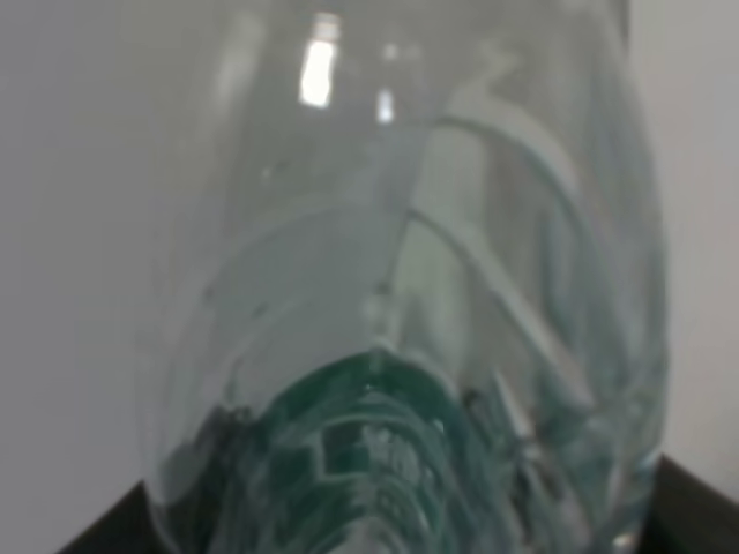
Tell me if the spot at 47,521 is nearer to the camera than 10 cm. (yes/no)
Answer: No
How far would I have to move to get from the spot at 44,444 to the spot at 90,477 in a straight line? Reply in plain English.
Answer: That's roughly 1.9 cm.
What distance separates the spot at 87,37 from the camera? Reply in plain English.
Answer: About 21.5 cm from the camera.
